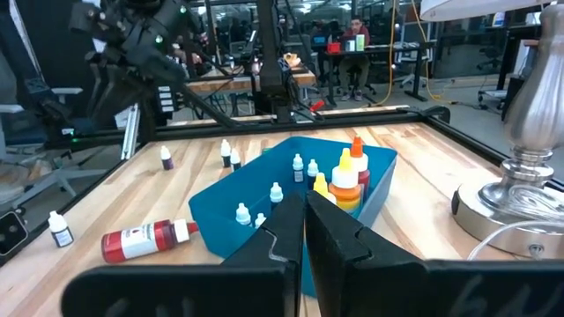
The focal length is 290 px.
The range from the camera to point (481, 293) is 3.6 cm.
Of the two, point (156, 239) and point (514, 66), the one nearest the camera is point (156, 239).
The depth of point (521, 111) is 29.4 cm.
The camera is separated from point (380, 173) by 42.9 cm.
